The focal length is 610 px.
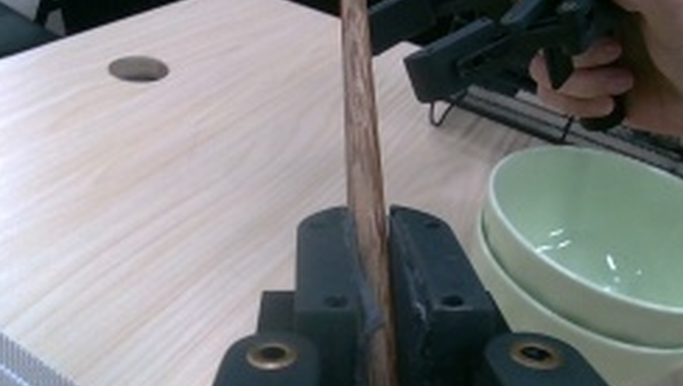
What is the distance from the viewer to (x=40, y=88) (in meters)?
0.451

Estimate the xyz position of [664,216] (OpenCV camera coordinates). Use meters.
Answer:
(0.168, 0.013, 0.324)

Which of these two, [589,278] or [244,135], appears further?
[244,135]

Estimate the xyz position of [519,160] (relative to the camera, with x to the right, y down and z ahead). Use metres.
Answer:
(0.090, -0.016, 0.316)

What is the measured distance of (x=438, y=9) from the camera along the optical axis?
1.094 ft

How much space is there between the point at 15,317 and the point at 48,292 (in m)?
0.021

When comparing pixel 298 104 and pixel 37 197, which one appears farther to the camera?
pixel 298 104

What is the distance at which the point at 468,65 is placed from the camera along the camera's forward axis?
0.868ft

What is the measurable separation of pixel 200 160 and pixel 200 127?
4.5cm

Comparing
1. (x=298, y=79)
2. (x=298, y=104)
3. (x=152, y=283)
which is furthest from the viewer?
(x=298, y=79)

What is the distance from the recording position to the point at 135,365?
0.269 meters

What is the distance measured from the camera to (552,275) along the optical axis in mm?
247

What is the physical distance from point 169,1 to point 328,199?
1.331 metres

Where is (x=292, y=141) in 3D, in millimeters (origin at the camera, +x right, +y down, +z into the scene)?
(-37, -38, 452)

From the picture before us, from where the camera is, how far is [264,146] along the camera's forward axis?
43.8cm

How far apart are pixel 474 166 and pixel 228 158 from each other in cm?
18.6

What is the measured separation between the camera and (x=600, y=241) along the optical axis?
13.36 inches

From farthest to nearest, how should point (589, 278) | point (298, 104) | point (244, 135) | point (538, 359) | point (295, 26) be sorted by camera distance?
point (295, 26) > point (298, 104) > point (244, 135) > point (589, 278) > point (538, 359)

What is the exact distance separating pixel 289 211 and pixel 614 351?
203 millimetres

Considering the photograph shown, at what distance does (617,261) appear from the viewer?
1.102ft

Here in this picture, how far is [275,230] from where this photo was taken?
1.197 feet
